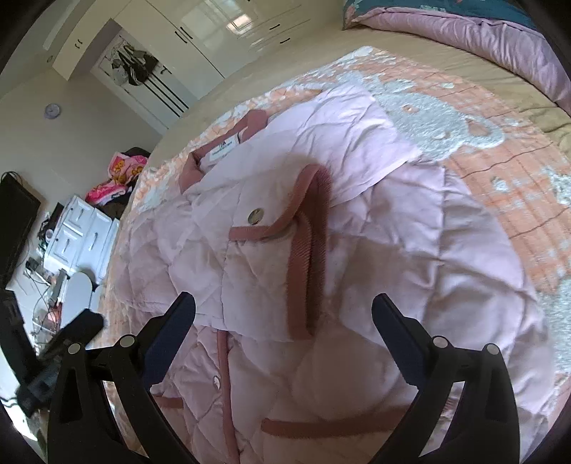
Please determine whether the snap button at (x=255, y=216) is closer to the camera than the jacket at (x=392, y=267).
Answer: nope
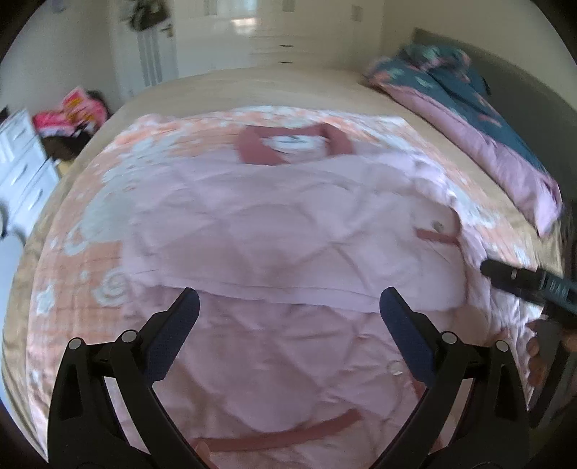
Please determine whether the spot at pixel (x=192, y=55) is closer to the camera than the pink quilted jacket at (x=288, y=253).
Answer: nope
